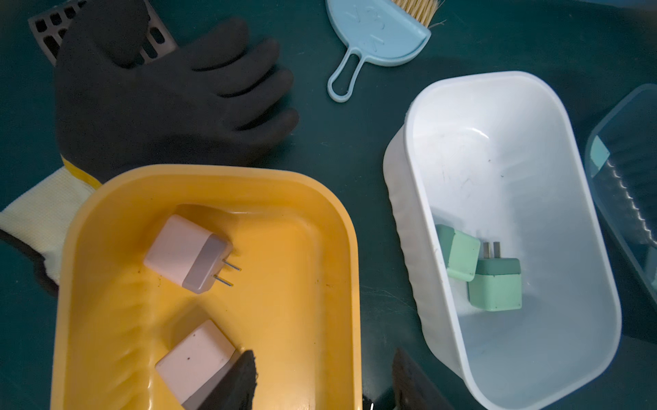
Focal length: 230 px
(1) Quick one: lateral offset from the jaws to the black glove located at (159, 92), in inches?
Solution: 4.7 inches to the left
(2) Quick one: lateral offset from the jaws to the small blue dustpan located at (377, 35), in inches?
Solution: 2.1 inches to the right
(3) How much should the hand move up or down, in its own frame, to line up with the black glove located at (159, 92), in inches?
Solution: 3.5 inches up
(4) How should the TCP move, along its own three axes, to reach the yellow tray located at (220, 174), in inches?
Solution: 2.5 inches to the left; 1.9 inches up; 3.0 inches forward
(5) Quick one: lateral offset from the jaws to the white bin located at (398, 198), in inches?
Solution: 2.5 inches to the right
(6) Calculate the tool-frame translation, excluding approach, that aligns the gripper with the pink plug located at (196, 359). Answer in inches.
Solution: 3.5 inches to the left; 2.5 inches down
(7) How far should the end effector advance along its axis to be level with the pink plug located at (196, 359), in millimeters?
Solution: 38 millimeters
